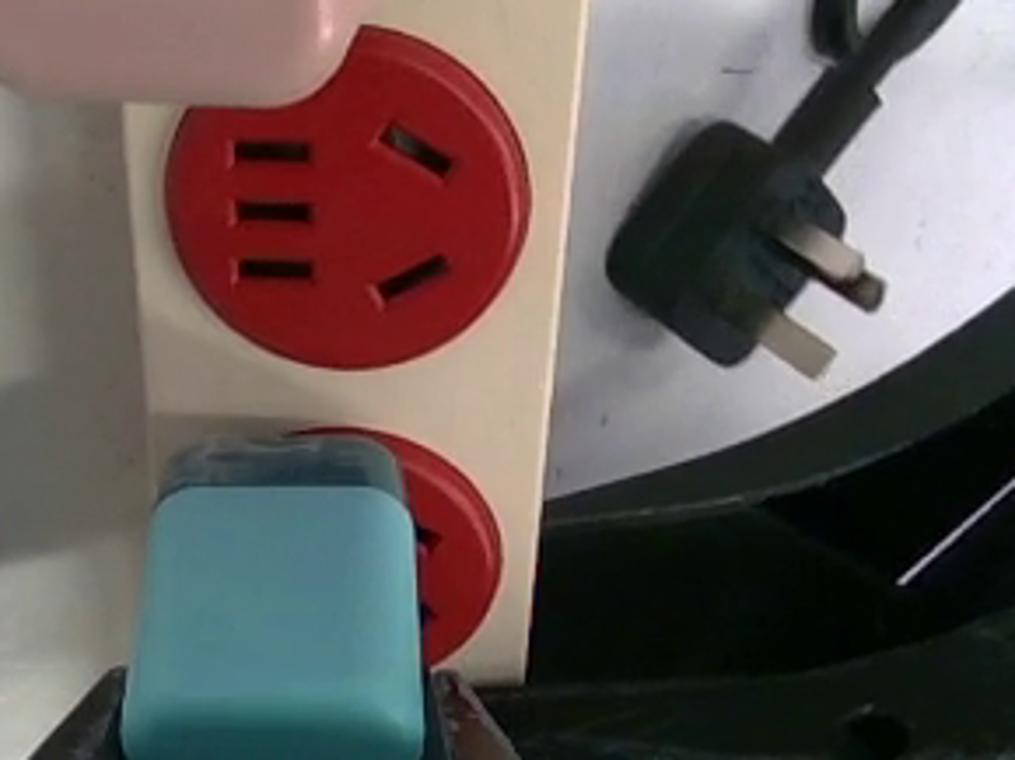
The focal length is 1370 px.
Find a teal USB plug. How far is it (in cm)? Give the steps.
Location: (271, 709)
Endpoints: (124, 721), (421, 721)
Span in pixels = 421 - 124 = 297 px
True span ~ 2.6 cm
Distance from the camera = focal length * true span / span in pixels = 1370 * 2.6 / 297 = 12.0 cm
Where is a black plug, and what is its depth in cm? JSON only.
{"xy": [740, 218], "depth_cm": 22.9}
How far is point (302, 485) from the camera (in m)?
0.14
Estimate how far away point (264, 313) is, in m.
0.14
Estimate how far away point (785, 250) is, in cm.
23.8
